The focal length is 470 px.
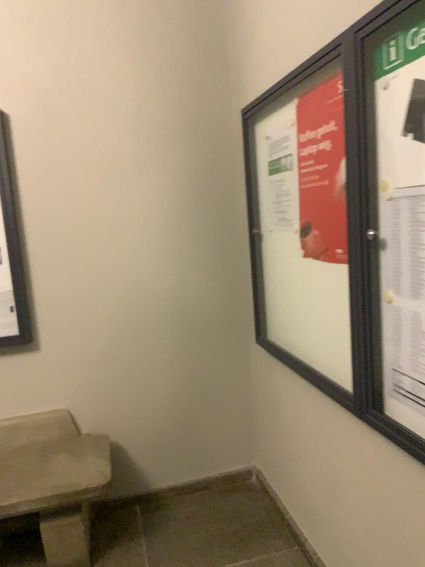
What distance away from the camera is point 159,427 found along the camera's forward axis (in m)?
2.60

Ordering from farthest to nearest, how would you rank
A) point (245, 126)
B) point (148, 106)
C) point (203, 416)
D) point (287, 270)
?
point (203, 416) → point (148, 106) → point (245, 126) → point (287, 270)

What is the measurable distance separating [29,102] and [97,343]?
4.03ft

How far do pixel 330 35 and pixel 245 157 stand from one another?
0.81 m

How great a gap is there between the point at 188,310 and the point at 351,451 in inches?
47.1

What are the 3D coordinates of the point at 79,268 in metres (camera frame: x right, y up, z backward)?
(-0.67, 0.05, -2.41)

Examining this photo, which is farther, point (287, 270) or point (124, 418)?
point (124, 418)

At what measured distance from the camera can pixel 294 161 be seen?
183 cm

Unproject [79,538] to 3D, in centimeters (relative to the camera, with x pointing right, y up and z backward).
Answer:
(-58, -114, -207)

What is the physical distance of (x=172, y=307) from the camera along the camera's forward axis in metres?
2.54

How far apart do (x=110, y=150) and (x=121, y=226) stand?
1.24 feet

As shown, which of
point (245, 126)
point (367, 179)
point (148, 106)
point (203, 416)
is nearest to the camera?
point (367, 179)

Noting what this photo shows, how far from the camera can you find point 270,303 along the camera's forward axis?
227 centimetres

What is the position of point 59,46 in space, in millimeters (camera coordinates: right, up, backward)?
(-725, 1102, -2266)

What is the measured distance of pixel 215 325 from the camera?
8.56 ft

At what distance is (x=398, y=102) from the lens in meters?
1.19

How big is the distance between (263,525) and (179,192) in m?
1.71

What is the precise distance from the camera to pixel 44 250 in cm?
236

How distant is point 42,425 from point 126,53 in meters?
1.90

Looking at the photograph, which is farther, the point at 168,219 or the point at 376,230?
the point at 168,219

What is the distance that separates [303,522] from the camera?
214 cm

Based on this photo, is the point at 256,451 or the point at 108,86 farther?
the point at 256,451

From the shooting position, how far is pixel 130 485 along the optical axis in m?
2.57
